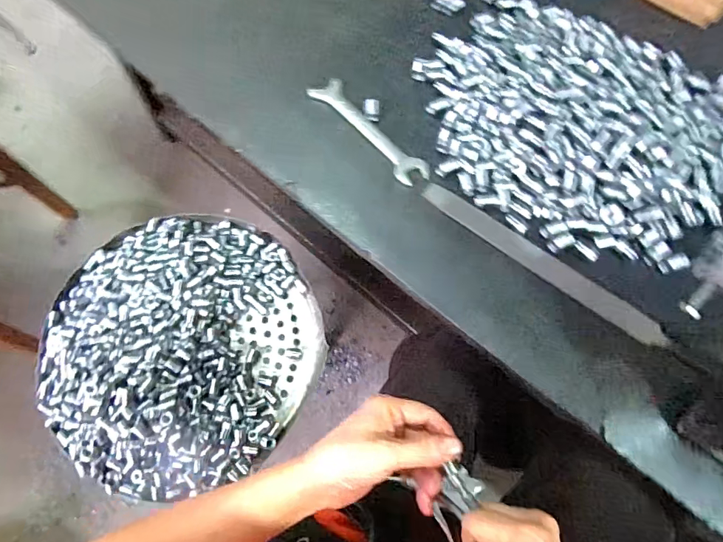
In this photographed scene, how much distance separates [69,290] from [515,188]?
2.002 feet

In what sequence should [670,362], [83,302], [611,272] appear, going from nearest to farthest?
[670,362], [611,272], [83,302]

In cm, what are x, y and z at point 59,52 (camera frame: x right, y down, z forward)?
(-78.2, -56.3, 112.9)

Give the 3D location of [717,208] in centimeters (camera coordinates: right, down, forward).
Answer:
(34.6, -6.0, 46.7)

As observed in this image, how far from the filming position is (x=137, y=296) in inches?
23.54

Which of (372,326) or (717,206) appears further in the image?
(372,326)

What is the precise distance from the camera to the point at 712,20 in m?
0.562

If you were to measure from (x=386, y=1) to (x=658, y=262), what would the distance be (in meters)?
0.452

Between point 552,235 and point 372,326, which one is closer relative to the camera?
point 552,235

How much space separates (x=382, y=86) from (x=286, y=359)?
380 millimetres

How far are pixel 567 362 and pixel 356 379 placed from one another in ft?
2.007

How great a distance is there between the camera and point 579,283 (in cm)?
45.0

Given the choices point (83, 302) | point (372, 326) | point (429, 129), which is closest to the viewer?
point (429, 129)

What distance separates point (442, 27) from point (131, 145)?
945mm

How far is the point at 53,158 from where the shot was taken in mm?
1159

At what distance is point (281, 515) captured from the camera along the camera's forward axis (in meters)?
0.319

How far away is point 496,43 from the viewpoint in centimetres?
54.9

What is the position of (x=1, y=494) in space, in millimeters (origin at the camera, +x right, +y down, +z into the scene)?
(-851, 528, 1003)

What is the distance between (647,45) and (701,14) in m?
0.102

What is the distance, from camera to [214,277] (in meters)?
0.630

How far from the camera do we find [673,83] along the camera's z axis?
525 mm

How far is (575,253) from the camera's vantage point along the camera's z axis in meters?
0.453

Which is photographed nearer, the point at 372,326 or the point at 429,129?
the point at 429,129
